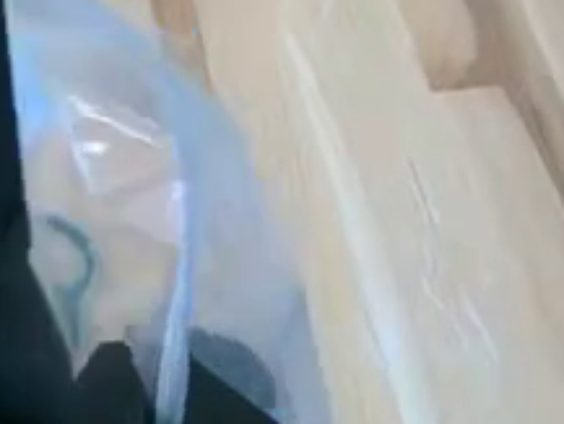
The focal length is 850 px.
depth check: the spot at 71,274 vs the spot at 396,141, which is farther spot at 396,141
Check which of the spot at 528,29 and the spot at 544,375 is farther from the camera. spot at 528,29
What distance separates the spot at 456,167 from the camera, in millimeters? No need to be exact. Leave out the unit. 296
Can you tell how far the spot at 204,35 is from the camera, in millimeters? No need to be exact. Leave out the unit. 297
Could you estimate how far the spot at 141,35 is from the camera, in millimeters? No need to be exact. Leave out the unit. 292
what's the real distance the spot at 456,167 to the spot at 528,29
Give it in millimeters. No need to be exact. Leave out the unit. 66
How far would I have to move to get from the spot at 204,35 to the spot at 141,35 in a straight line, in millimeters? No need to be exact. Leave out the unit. 22
